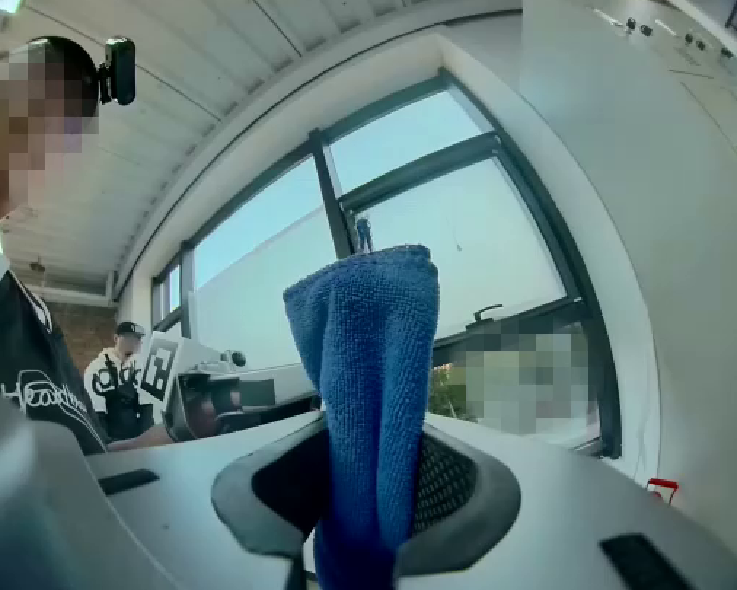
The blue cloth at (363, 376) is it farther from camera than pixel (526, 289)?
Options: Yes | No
No
